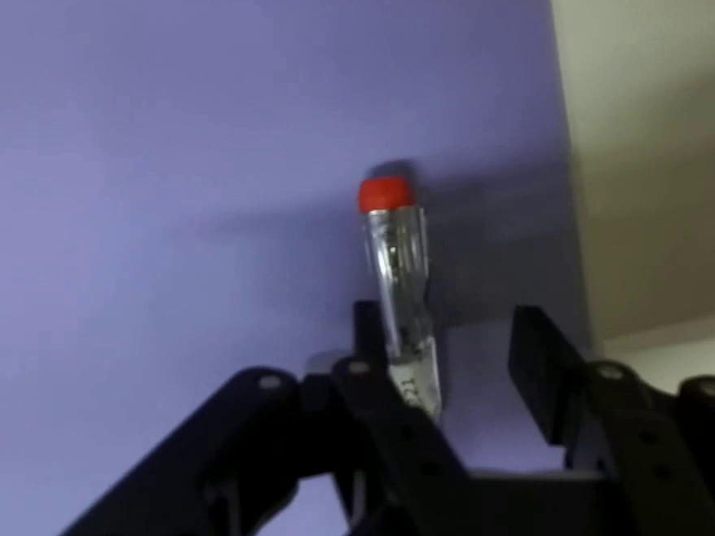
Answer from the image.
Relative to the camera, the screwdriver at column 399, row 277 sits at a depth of 16.9 centimetres.
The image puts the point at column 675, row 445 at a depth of 9.6 centimetres.
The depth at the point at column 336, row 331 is 18.9 centimetres.
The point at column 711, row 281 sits 18.1 centimetres from the camera.
